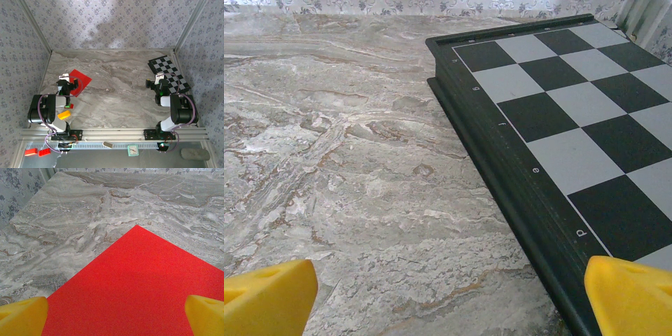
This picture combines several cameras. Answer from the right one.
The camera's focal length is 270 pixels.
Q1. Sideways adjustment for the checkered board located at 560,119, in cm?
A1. Right by 7.2 centimeters.

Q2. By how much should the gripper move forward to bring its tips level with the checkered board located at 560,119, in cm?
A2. 10.5 centimeters.

